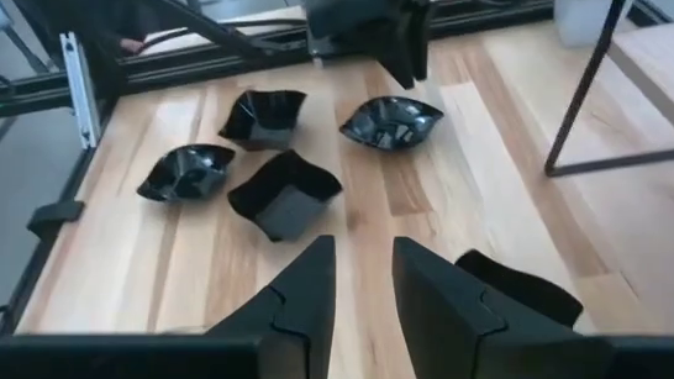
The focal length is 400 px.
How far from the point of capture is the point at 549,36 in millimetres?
534

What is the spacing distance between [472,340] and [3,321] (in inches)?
18.35

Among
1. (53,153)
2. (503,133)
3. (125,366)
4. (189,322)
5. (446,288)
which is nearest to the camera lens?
(125,366)

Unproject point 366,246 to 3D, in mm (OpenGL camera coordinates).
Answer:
(26, -52, -371)

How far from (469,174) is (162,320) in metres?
0.322

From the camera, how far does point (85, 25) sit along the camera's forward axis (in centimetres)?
51.3

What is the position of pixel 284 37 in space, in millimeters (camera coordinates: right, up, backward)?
(-78, 225, -586)

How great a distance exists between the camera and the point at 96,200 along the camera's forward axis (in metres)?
0.456

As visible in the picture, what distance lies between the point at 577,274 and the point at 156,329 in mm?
357

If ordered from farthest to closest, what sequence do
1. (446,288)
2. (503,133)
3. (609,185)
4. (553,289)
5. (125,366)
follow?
(503,133) > (609,185) > (553,289) > (446,288) > (125,366)

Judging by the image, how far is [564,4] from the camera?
492 mm

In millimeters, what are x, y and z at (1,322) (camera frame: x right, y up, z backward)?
(-317, -126, -368)

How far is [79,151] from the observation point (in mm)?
517

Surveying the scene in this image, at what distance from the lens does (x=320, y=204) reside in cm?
38.7

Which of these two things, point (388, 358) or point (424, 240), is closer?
point (388, 358)

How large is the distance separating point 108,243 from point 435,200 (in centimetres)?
34.1

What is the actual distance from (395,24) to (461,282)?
0.318 m

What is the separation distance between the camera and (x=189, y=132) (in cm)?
51.2

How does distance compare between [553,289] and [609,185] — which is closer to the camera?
[553,289]

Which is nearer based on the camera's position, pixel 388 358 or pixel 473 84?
pixel 388 358

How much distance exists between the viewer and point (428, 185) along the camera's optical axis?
406 millimetres

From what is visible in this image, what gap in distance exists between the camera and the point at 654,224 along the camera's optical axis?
34.7 cm

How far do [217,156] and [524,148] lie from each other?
32.7 cm
